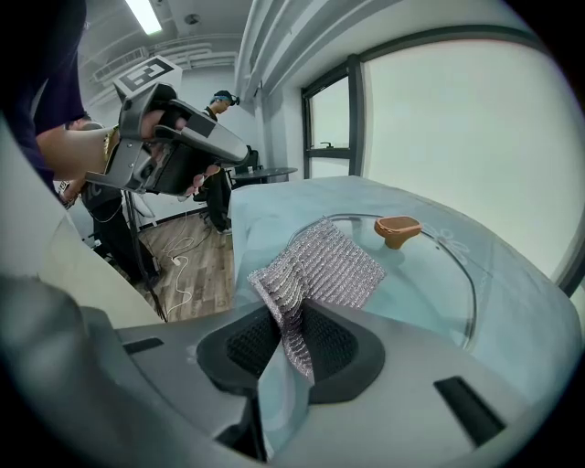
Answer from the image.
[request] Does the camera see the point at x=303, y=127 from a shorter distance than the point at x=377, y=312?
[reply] no
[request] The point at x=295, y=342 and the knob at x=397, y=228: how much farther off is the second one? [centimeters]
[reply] 3.8
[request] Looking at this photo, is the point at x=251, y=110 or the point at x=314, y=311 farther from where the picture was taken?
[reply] point at x=251, y=110
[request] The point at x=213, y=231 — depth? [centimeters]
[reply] 186.7
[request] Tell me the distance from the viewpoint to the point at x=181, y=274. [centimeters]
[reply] 113.8
